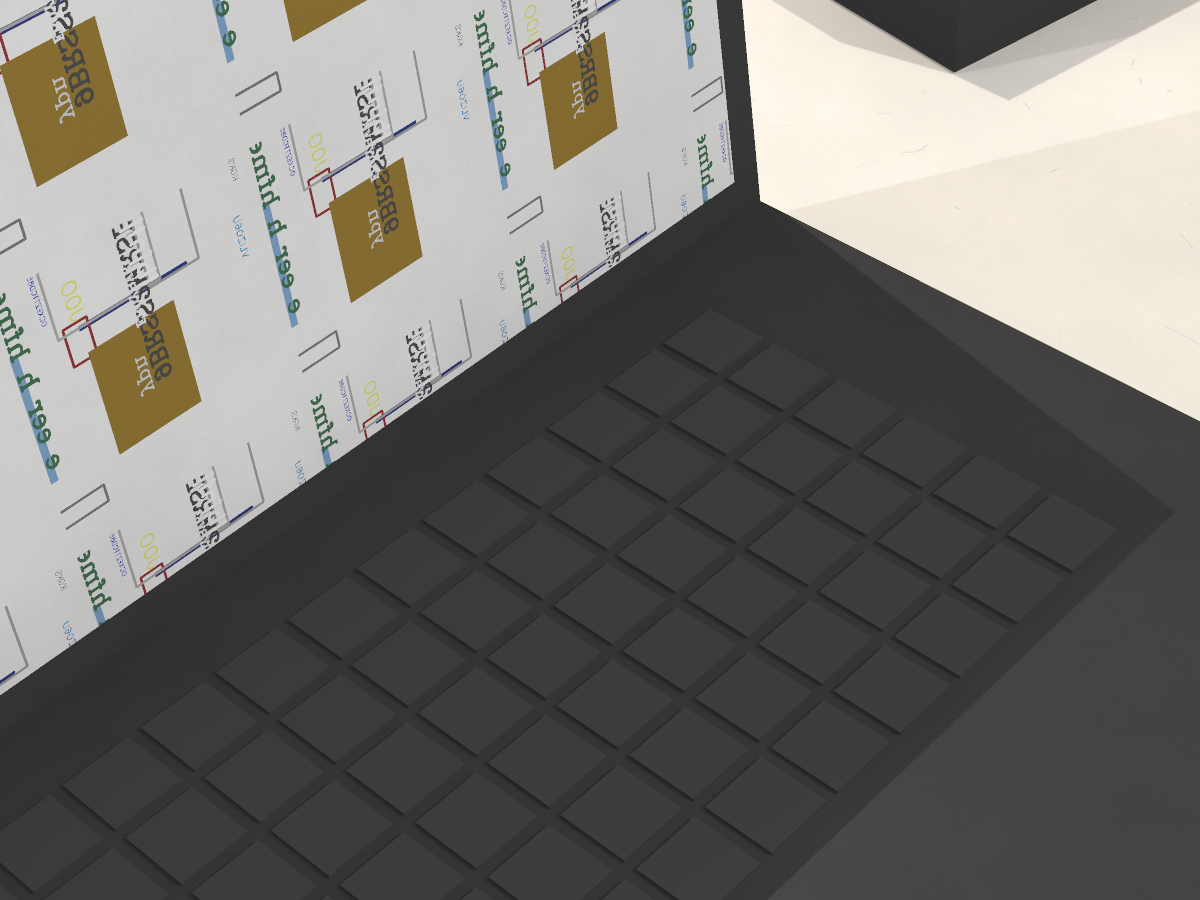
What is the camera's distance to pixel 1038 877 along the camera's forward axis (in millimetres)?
429

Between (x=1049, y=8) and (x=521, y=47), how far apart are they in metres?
0.207

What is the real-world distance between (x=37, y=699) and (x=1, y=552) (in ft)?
0.119

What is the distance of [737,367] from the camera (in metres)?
0.536

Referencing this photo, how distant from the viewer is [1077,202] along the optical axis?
59.6cm

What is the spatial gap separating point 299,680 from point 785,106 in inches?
9.37

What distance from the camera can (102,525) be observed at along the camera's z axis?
1.521ft

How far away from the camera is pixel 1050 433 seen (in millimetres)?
516

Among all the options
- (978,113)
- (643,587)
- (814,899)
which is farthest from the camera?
(978,113)

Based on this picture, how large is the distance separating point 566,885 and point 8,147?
16.4 cm

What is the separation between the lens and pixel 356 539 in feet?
1.640

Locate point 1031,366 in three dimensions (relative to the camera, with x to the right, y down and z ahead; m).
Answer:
(0.096, -0.019, 0.533)

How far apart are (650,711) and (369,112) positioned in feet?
0.430

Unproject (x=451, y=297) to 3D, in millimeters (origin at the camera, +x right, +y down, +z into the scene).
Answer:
(-32, -33, 514)

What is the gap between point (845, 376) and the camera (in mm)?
532

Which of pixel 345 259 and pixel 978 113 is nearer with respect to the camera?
pixel 345 259

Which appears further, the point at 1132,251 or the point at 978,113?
the point at 978,113

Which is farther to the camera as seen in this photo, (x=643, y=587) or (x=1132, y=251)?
(x=1132, y=251)

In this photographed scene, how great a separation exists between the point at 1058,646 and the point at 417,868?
13.4cm

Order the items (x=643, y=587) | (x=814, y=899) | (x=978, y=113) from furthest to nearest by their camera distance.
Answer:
(x=978, y=113) > (x=643, y=587) > (x=814, y=899)

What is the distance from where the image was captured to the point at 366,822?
0.443 m

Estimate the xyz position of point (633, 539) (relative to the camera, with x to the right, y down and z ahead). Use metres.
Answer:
(0.007, 0.019, 0.497)

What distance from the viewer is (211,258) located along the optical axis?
45.9 centimetres
